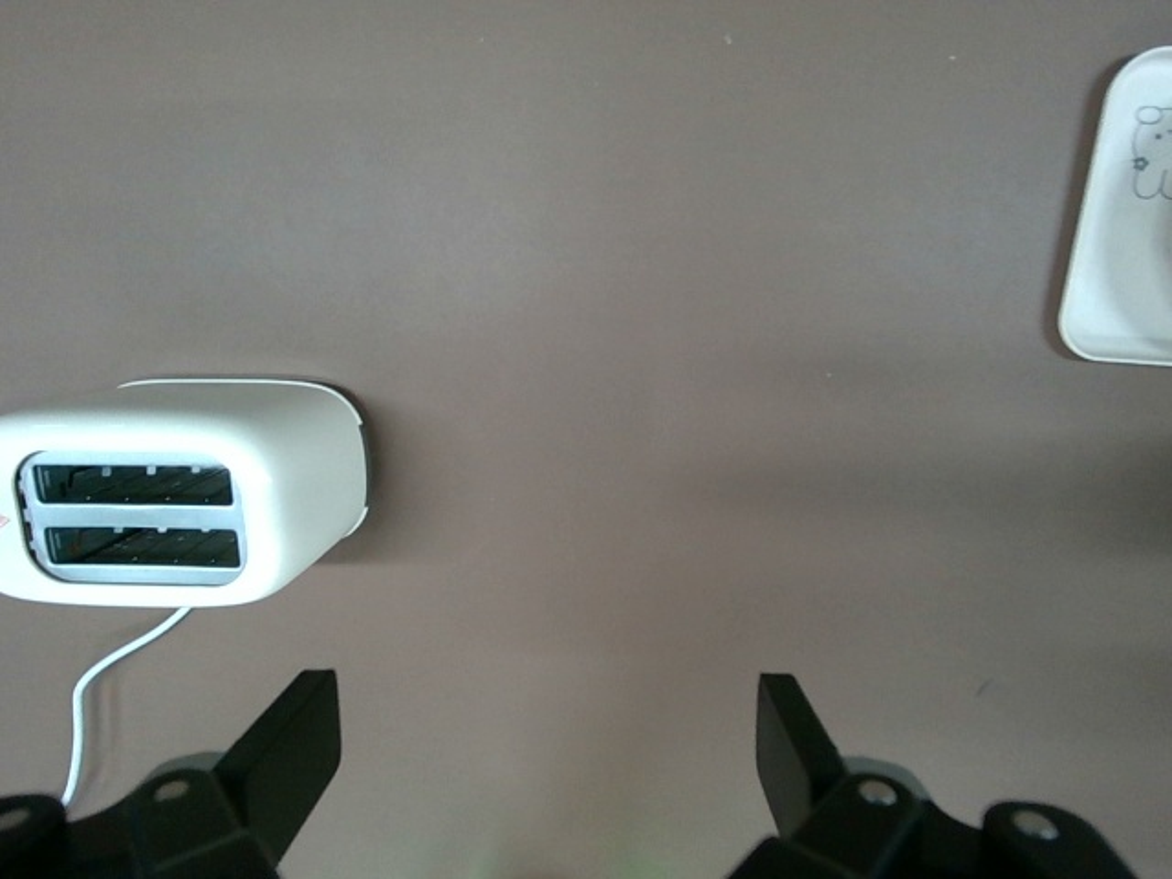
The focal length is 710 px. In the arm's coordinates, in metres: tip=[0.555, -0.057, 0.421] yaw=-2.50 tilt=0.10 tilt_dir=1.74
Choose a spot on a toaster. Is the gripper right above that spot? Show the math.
Toaster: pixel (174, 495)
Going straight down, the gripper lands at: (602, 432)
Gap right in the picture ≈ -0.277 m
Gap up in the picture ≈ -0.018 m
Picture right, in the arm's axes = (cos(yaw), sin(yaw)) = (cos(-2.50), sin(-2.50)) = (-0.801, -0.598)
Picture up, in the arm's axes = (-sin(yaw), cos(yaw)) = (0.598, -0.801)
Move = gap right × picture right + gap up × picture up = -0.277 × (-0.801, -0.598) + (-0.018) × (0.598, -0.801) = (0.211, 0.180) m
New position = tip + move = (0.555, -0.057) + (0.211, 0.180) = (0.766, 0.123) m
Length of the move = √(0.211² + 0.180²) = 0.277 m
Lined up (within 0.02 m)? 0.277 ≥ 0.02, so no
